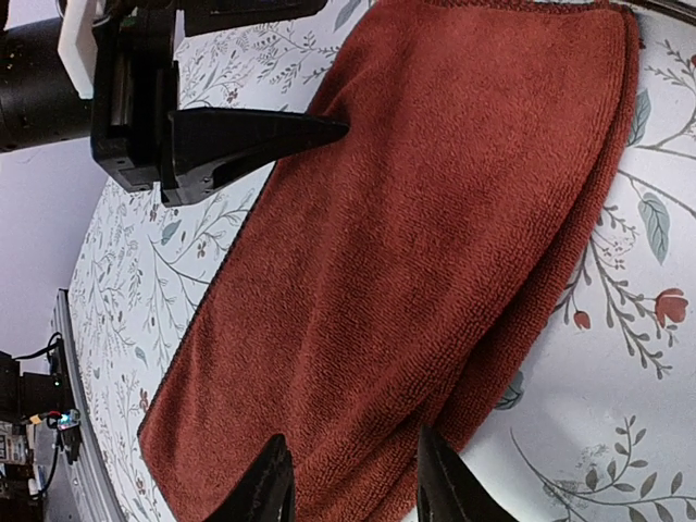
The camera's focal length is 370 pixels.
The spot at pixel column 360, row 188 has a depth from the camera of 14.3 centimeters.
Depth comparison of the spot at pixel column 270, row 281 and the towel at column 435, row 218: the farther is the spot at pixel column 270, row 281.
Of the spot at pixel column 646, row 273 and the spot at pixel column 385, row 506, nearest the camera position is the spot at pixel column 646, row 273.
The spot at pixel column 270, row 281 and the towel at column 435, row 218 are 8.1 centimeters apart.
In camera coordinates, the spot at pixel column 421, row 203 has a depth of 12.6 centimeters.
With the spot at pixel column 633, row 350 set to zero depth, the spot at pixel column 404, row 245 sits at 4.0 centimeters.
